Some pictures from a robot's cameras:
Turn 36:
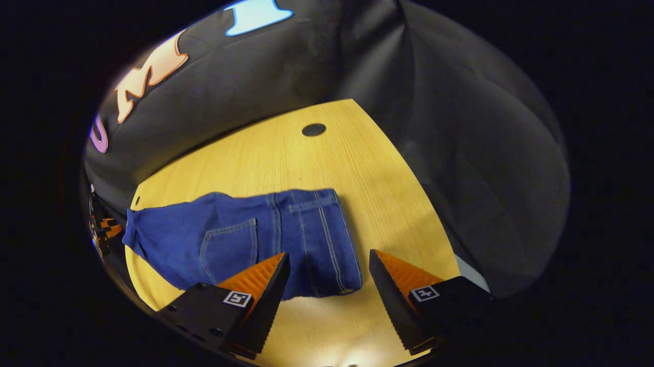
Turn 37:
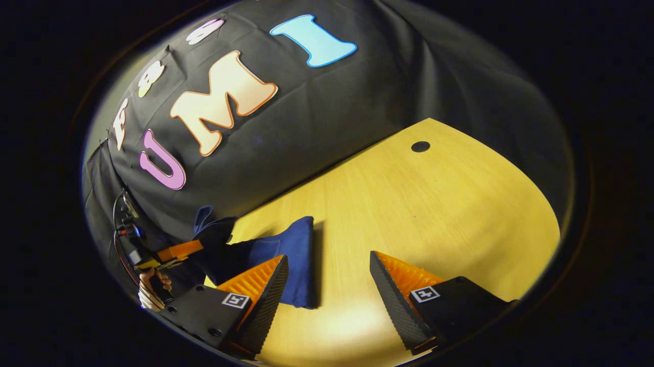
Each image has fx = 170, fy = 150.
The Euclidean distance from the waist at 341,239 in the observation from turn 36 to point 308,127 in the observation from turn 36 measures 0.284 meters.
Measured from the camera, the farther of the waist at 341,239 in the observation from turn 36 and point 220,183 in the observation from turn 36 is point 220,183 in the observation from turn 36.
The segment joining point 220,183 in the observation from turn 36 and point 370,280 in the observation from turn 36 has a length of 0.334 meters.
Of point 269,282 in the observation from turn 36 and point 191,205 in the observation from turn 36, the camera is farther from point 191,205 in the observation from turn 36.
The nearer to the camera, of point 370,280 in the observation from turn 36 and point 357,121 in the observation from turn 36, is point 370,280 in the observation from turn 36.
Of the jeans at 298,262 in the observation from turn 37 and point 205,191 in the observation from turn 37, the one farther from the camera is point 205,191 in the observation from turn 37.
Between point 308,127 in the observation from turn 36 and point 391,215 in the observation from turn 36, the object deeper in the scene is point 308,127 in the observation from turn 36.
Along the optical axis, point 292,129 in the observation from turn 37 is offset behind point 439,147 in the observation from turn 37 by 0.111 meters.
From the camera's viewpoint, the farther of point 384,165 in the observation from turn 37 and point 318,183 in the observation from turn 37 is point 318,183 in the observation from turn 37.
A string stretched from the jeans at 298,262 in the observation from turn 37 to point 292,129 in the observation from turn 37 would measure 0.441 meters.
